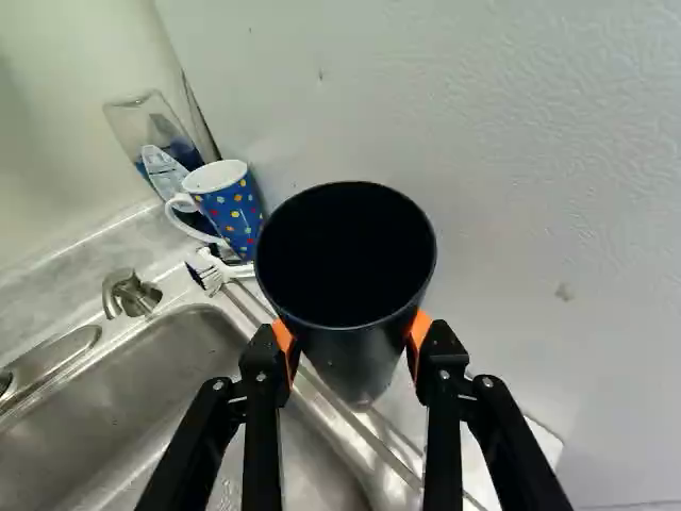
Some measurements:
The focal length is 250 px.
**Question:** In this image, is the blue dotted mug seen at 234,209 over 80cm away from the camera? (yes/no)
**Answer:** no

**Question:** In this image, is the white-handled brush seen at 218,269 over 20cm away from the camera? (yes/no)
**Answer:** yes

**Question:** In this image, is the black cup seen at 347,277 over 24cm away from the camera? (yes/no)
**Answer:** no

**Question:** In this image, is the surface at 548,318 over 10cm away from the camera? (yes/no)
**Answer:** yes

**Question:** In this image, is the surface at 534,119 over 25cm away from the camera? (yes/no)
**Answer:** no

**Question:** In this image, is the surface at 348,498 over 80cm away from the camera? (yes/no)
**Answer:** no

